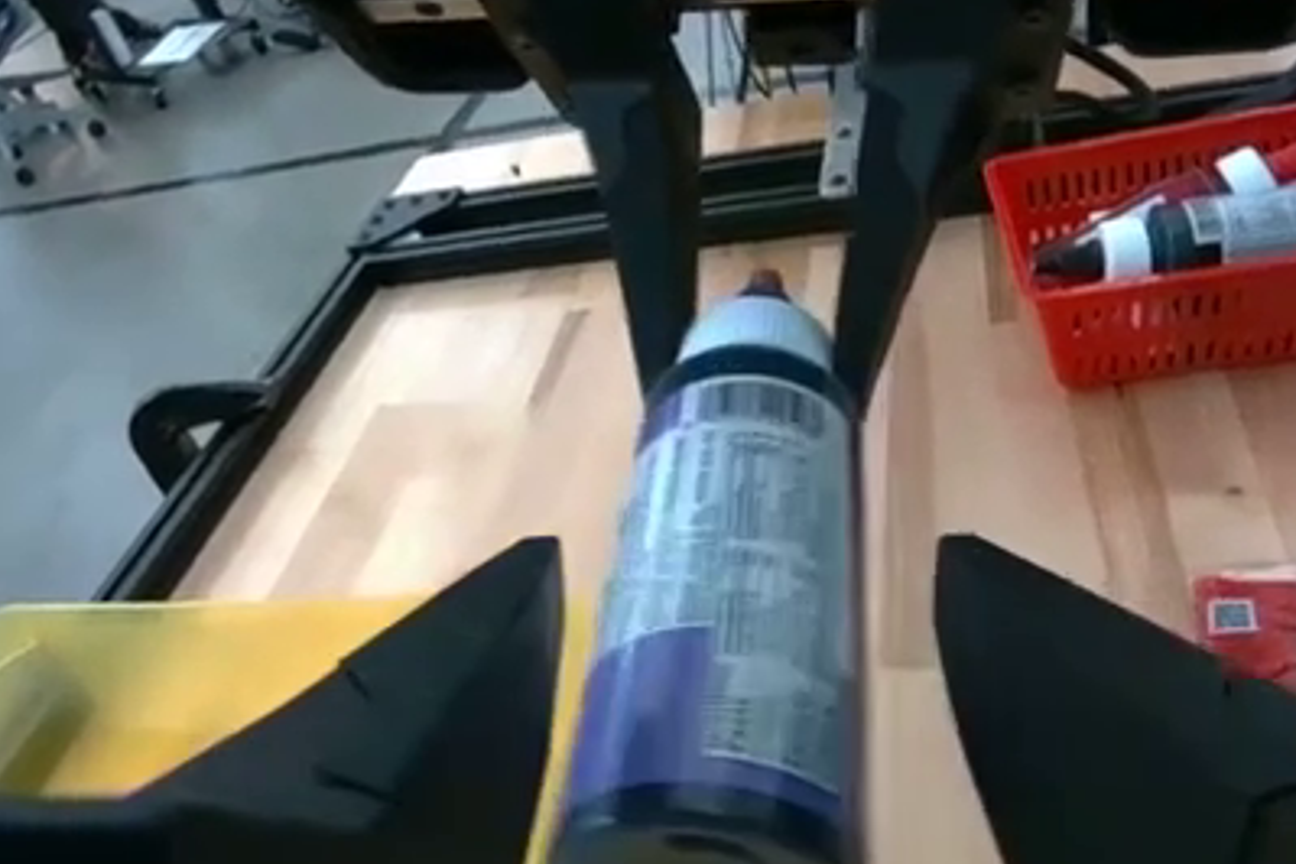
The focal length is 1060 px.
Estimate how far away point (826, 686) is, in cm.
10.6
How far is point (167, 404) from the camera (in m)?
0.540
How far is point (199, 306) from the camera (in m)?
2.843
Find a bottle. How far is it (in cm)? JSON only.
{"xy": [709, 829], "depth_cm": 9.5}
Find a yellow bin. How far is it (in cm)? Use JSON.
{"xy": [76, 693], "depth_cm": 40.0}
